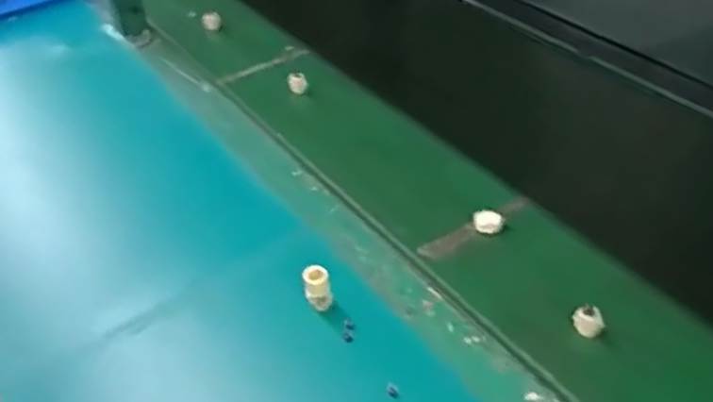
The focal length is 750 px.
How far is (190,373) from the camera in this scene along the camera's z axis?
1.985ft

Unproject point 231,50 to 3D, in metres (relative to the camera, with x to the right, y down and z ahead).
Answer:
(-0.186, -0.224, 1.114)

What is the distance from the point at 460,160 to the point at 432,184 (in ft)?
0.144

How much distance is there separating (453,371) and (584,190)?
48.1 cm

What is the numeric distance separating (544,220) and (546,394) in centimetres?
21.4

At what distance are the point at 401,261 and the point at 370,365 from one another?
0.121 metres

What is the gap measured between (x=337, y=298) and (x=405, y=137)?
1.032ft

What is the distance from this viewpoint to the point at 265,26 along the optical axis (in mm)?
1186

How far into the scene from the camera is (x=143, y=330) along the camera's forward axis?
648 mm

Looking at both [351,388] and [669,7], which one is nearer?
[351,388]

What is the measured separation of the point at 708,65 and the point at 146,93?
1.425 metres

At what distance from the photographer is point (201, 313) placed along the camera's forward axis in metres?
0.658

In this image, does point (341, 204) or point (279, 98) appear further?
point (279, 98)

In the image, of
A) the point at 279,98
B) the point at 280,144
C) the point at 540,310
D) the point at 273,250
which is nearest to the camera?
the point at 540,310

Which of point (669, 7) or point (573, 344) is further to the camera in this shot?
point (669, 7)

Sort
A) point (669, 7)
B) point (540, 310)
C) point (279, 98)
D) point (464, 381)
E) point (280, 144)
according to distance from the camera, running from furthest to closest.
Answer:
1. point (669, 7)
2. point (279, 98)
3. point (280, 144)
4. point (540, 310)
5. point (464, 381)

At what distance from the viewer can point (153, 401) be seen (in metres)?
0.588

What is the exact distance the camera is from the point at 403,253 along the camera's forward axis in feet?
2.260

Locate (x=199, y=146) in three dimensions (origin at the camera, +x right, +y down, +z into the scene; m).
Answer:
(-0.177, -0.061, 0.845)

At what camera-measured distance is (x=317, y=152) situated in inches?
34.96

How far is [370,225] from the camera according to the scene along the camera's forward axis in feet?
2.373

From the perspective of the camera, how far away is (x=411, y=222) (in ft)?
2.922

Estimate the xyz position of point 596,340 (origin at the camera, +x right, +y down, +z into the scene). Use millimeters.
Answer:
(196, 113, 609)
